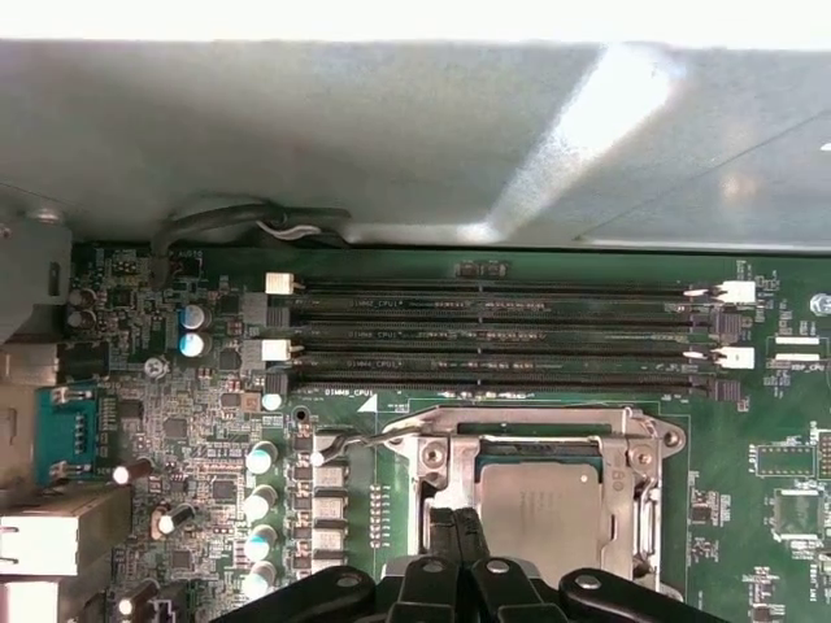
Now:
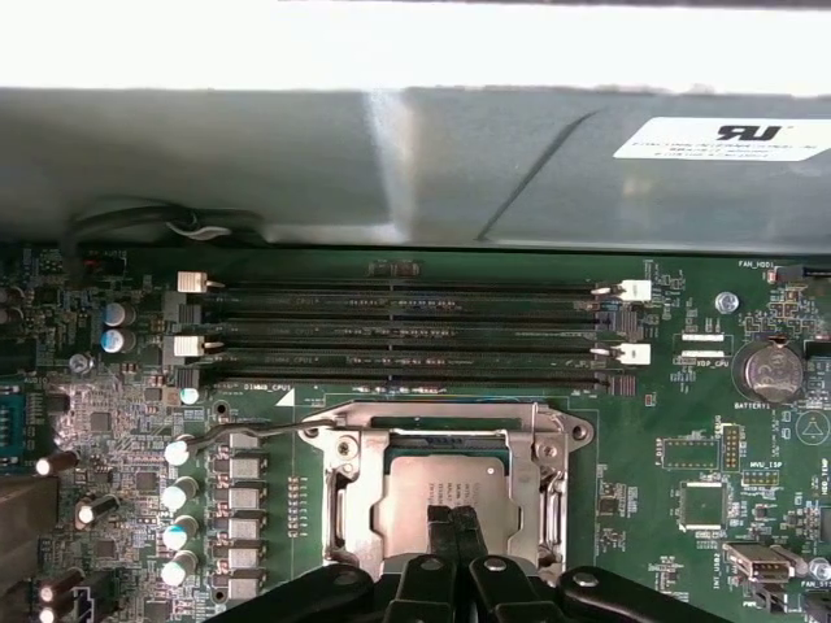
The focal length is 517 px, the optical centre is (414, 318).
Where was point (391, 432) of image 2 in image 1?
[481, 439]
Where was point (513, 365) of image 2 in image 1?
[604, 369]
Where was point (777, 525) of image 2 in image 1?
out of view
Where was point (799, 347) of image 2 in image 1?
out of view
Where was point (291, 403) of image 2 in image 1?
[373, 408]
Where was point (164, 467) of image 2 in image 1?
[241, 476]
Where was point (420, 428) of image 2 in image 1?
[508, 435]
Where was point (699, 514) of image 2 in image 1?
[794, 523]
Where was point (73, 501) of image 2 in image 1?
[147, 510]
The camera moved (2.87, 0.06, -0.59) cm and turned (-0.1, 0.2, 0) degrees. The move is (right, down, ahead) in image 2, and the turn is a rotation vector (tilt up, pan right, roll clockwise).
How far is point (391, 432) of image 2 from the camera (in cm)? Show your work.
Same point in image 1: (481, 439)
Lens distortion: small
Without the rotation = (481, 439) rotated by (0.1, -0.2, 0) degrees = (479, 438)
Disparity in x = 479 − 391 = 88 px
Pixels from centre = 479 − 414 = 65 px
Depth = (focal length × move right − pixels from centre × move ahead) ÷ disparity = (517 × 2.87 − 65 × (-0.59)) ÷ 88 = (1483.79 − (-38.35)) ÷ 88 = 1522.14 ÷ 88 = 17.3 cm
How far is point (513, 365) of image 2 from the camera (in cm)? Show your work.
Same point in image 1: (604, 369)
Lens distortion: small
Without the rotation = (604, 369) rotated by (0.1, -0.2, 0) degrees = (602, 368)
Disparity in x = 602 − 513 = 89 px
Pixels from centre = 602 − 414 = 188 px
Depth = (focal length × move right − pixels from centre × move ahead) ÷ disparity = (517 × 2.87 − 188 × (-0.59)) ÷ 89 = (1483.79 − (-110.92)) ÷ 89 = 1594.71 ÷ 89 = 17.9 cm
